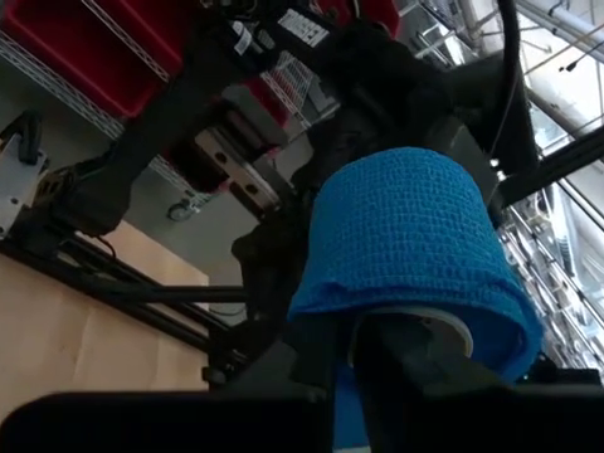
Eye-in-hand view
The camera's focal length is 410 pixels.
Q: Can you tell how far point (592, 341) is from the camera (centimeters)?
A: 452.9
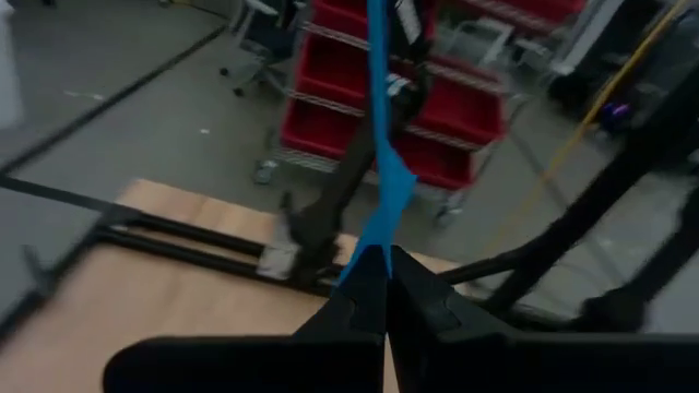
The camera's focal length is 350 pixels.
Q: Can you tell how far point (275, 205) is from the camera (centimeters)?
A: 194.1
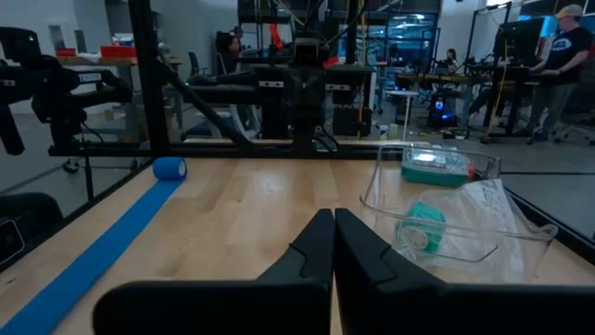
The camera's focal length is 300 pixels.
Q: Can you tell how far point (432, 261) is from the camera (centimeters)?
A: 36.5
